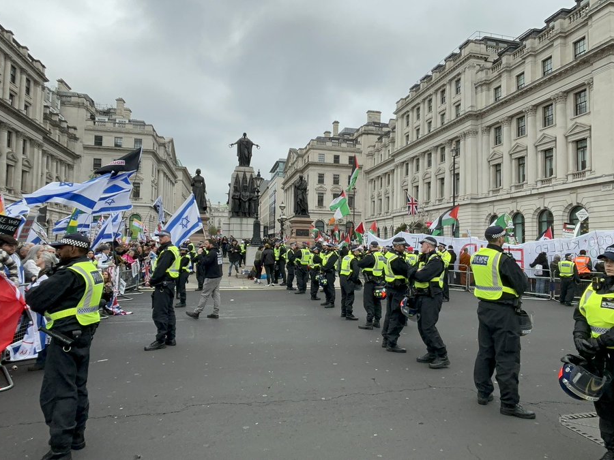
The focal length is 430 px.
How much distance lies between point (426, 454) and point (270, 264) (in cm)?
1549

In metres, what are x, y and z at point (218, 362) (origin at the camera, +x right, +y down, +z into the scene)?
(-1.30, 1.96, 6.38)

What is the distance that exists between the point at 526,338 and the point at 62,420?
7.76 m

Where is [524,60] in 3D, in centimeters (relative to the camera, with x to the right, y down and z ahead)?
(1959, -1523, 3856)

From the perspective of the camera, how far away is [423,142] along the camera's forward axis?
178 ft

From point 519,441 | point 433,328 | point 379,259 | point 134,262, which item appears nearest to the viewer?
point 519,441

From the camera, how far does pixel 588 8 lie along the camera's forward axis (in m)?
33.1

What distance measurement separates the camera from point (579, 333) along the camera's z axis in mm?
3293

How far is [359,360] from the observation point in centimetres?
652

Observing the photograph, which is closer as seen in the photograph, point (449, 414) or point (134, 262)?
point (449, 414)

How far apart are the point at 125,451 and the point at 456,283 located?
17.3 m

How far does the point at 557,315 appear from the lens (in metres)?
11.3

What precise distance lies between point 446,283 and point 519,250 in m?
6.86

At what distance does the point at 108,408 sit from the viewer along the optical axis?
4.60 m

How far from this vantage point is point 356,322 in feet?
33.0

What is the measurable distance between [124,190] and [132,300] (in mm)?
4521

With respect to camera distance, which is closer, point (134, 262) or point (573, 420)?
point (573, 420)

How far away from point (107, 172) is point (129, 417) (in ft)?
24.3

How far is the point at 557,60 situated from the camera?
3486cm

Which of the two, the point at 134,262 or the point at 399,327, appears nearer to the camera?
the point at 399,327

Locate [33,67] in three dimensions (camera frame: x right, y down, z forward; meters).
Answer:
(-31.66, -18.90, 50.39)

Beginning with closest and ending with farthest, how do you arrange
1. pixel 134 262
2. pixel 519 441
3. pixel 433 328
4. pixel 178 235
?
1. pixel 519 441
2. pixel 433 328
3. pixel 178 235
4. pixel 134 262

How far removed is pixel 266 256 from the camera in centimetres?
1882
